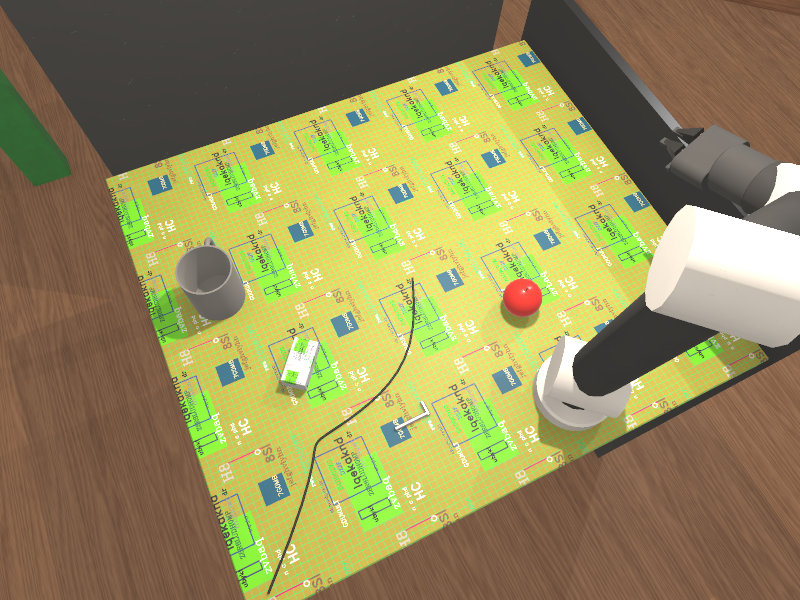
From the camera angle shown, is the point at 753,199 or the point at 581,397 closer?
the point at 753,199

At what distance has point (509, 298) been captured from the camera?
1.026 metres

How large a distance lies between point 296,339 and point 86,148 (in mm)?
1798

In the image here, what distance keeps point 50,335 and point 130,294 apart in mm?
281

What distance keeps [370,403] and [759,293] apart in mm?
633

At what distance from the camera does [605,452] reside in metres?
1.807

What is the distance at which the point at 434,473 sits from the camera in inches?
37.20

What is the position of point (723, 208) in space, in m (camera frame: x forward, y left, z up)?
(1.012, -0.552, 0.156)

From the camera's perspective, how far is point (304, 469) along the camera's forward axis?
94.1cm

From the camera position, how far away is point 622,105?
45.05 inches

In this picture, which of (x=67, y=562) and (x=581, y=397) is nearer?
(x=581, y=397)

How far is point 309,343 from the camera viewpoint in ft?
3.275

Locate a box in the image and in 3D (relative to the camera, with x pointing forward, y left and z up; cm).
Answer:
(300, 363), at (98.3, 16.5, -10.5)

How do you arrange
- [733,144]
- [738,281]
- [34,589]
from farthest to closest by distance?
1. [34,589]
2. [733,144]
3. [738,281]

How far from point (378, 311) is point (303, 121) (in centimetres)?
46.1

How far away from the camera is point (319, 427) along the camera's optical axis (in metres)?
0.970

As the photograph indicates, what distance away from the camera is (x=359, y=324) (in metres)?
1.049

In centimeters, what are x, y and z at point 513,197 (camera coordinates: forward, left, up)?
(117.5, -22.5, 20.3)
